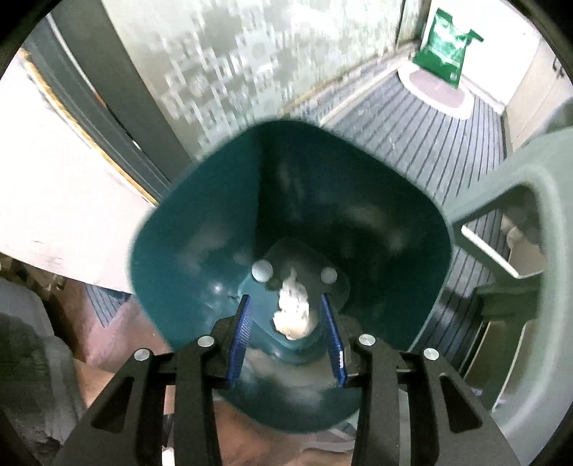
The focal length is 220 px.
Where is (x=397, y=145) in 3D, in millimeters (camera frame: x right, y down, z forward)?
(319, -274, 527)

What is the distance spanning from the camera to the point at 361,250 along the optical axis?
11.98 inches

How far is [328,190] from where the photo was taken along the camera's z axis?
0.254m

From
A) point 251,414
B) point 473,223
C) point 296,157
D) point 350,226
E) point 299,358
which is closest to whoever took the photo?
point 251,414

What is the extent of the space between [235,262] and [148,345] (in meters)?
0.490

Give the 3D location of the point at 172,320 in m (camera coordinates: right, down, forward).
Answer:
(-0.101, 0.070, 0.167)

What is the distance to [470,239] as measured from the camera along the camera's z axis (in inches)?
10.35

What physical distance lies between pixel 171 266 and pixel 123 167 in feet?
0.411

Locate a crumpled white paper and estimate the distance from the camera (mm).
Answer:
(292, 312), 388 mm

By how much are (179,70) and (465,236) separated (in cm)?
46.4

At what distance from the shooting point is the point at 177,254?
0.214 m

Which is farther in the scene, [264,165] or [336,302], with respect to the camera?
[336,302]

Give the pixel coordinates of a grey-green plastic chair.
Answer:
(537, 201)

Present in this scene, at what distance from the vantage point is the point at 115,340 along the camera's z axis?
545mm

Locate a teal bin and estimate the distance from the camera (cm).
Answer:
[201, 222], 23.0 cm

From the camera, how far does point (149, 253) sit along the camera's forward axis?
0.558 feet

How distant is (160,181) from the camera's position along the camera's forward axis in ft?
0.822

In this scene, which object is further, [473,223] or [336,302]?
[473,223]

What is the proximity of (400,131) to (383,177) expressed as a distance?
52.5 cm

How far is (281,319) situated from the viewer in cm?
38.6
